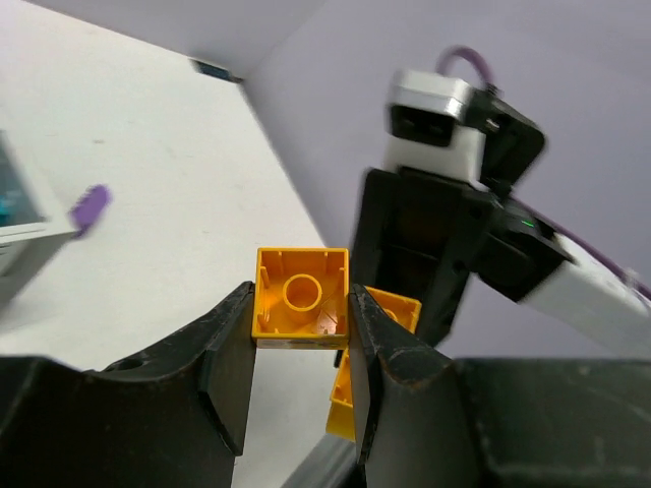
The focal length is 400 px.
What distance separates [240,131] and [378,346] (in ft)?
2.454

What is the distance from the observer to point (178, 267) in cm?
50.7

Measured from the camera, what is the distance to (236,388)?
104 millimetres

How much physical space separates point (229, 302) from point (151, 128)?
55.2cm

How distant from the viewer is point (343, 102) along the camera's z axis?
818mm

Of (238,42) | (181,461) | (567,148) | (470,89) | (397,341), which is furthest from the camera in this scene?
(238,42)

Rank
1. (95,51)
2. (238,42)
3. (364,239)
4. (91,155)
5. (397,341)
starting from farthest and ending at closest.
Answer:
1. (238,42)
2. (95,51)
3. (91,155)
4. (364,239)
5. (397,341)

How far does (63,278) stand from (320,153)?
1.908 ft

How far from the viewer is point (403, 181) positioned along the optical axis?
0.252m

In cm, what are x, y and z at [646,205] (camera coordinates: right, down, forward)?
(50.2, -6.4, 60.3)

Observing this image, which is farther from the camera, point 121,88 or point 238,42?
point 238,42

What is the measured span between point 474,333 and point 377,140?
0.421 m

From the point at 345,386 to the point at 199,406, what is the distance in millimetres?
150

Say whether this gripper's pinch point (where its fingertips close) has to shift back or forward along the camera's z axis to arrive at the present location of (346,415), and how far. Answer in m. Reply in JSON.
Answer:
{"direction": "forward", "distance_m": 0.062}

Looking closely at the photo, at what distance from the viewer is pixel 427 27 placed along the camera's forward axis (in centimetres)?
72.1

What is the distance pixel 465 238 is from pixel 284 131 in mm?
723

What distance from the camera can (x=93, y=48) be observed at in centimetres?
57.3

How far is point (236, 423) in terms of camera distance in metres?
0.105

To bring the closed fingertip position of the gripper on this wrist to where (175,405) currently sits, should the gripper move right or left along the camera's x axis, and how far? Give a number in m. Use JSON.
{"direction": "left", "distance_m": 0.016}

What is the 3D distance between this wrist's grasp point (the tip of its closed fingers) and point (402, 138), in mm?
144

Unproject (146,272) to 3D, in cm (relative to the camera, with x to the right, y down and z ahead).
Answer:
(-20.1, 3.0, 46.9)

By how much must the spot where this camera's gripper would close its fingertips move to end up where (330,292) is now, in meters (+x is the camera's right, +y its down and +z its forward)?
(0.010, -0.001, -0.009)

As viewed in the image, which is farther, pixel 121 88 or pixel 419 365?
pixel 121 88

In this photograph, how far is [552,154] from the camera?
0.654 m

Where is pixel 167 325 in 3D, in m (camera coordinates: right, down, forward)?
(-0.173, 0.090, 0.457)

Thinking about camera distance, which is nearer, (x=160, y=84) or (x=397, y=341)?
(x=397, y=341)

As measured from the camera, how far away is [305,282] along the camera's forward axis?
0.447ft
